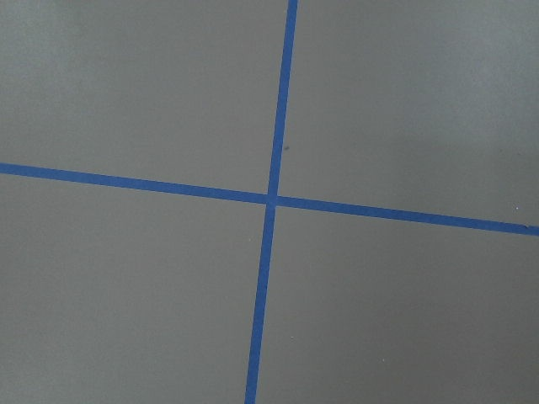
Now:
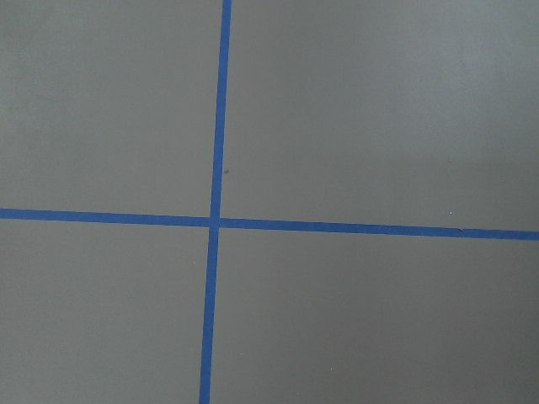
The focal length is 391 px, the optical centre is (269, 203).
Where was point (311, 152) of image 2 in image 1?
[375, 134]
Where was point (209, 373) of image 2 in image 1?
[258, 353]
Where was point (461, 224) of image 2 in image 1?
[528, 220]
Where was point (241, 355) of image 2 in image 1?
[291, 338]
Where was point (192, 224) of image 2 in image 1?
[249, 200]
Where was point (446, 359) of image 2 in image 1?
[502, 359]
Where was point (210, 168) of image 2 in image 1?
[271, 143]
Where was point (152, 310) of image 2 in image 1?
[204, 284]
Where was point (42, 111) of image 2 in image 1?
[101, 72]
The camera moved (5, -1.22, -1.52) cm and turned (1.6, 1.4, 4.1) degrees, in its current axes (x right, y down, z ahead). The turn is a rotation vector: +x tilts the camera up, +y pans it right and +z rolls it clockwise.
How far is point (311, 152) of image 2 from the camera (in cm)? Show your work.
In image 1: (375, 134)
Lens distortion: small
Corrected for the turn = (375, 134) rotated by (-1.6, -1.4, -4.1) degrees = (360, 139)
Disparity in x = 360 − 311 = 49 px
Pixels from centre = 360 − 269 = 91 px
Depth = (focal length × move right − pixels from centre × move ahead) ÷ disparity = (391 × 5 − 91 × (-1.52)) ÷ 49 = (1955 − (-138.32)) ÷ 49 = 2093.32 ÷ 49 = 42.7 cm
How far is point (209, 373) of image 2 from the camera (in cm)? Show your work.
In image 1: (258, 353)
Lens distortion: small
Corrected for the turn = (258, 353) rotated by (-1.6, -1.4, -4.1) degrees = (260, 367)
Disparity in x = 260 − 209 = 51 px
Pixels from centre = 260 − 269 = -9 px
Depth = (focal length × move right − pixels from centre × move ahead) ÷ disparity = (391 × 5 − (-9) × (-1.52)) ÷ 51 = (1955 − 13.68) ÷ 51 = 1941.32 ÷ 51 = 38.1 cm
